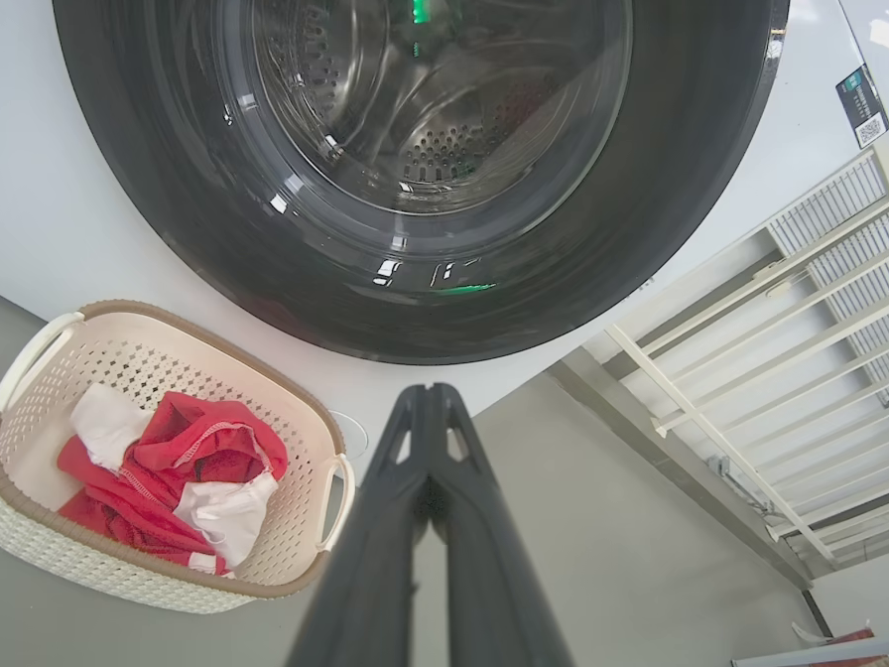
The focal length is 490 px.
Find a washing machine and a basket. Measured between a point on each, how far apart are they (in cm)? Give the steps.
Washing machine: at (399, 168), depth ≈ 45.1 cm
Basket: at (121, 343), depth ≈ 48.9 cm
Difference in the image plane ≈ 33.0 cm
Depth difference = 48.9 − 45.1 = 3.8 cm
Distance = √(difference in the image plane² + depth difference²) = √(33.0² + 3.8²) = 33.2 cm
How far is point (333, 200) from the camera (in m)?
0.46
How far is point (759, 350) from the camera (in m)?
1.85
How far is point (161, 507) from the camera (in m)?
0.45
